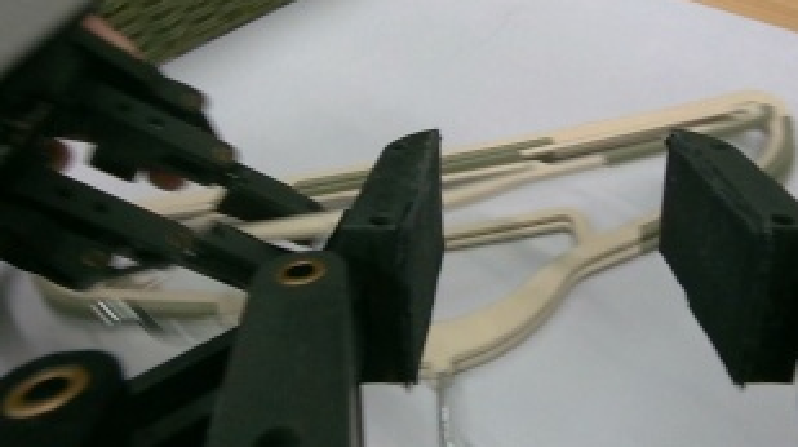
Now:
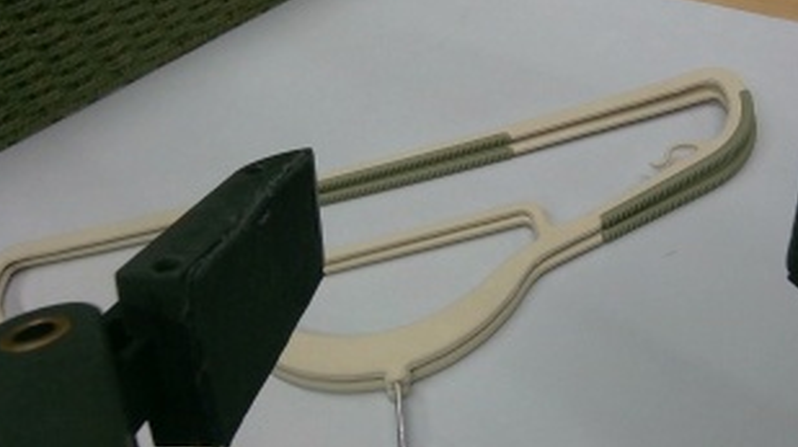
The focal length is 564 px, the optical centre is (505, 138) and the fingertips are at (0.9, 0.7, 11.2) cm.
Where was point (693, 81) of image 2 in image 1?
[736, 103]
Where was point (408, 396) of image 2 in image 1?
[450, 386]
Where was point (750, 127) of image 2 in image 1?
[789, 154]
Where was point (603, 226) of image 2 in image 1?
[641, 237]
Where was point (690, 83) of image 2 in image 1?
[734, 106]
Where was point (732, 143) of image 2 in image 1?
[771, 168]
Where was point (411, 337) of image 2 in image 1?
[457, 330]
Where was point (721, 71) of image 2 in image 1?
[765, 94]
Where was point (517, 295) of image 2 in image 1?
[557, 298]
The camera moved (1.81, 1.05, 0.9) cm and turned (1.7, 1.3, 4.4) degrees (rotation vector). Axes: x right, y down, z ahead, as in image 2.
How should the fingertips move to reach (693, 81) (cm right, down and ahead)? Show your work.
In image 1: (736, 103)
Lens distortion: small
With the camera's turn undone = (736, 103) rotated by (-1.7, -1.3, -4.4) degrees = (718, 103)
Parallax in x = 718 − 693 = 25 px
Pixels from centre = 718 − 505 = 213 px
Depth = (focal length × move right − pixels from centre × move ahead) / parallax = (564 × 1.81 − 213 × 0.9) / 25 = (1020.84 − 191.7) / 25 = 829.14 / 25 = 33.2 cm
Right of the camera = (x − centre x) × depth / focal length = (693 − 505) × 33.2 / 564 = 11.1 cm
Down from the camera = (y − centre y) × depth / focal length = (81 − 138) × 33.2 / 564 = -3.4 cm
Offset = (right, down, depth) − fingertips = (11.1, -3.4, 33.2) − (0.9, 0.7, 11.2) = (10.2, -4.1, 22.0) cm
Would the fingertips close on that exact spot? no
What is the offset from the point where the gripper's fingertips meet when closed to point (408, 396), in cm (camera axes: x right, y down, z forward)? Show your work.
In image 1: (450, 386)
Lens distortion: small
With the camera's turn undone = (450, 386) rotated by (-1.7, -1.3, -4.4) degrees = (456, 411)
Parallax in x = 456 − 408 = 48 px
Pixels from centre = 456 − 505 = -49 px
Depth = (focal length × move right − pixels from centre × move ahead) / parallax = (564 × 1.81 − (-49) × 0.9) / 48 = (1020.84 − (-44.1)) / 48 = 1064.94 / 48 = 22.2 cm
Right of the camera = (x − centre x) × depth / focal length = (408 − 505) × 22.2 / 564 = -3.8 cm
Down from the camera = (y − centre y) × depth / focal length = (396 − 138) × 22.2 / 564 = 10.2 cm
Offset = (right, down, depth) − fingertips = (-3.8, 10.2, 22.2) − (0.9, 0.7, 11.2) = (-4.7, 9.5, 11.0) cm
Would the fingertips close on that exact spot? no
